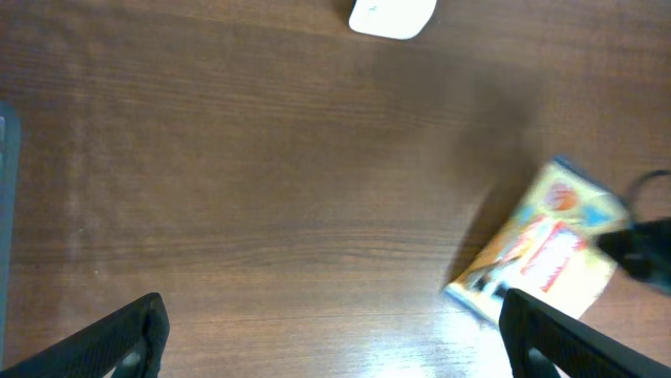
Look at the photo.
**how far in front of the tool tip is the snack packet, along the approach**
10.5 inches

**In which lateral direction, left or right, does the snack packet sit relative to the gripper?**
right

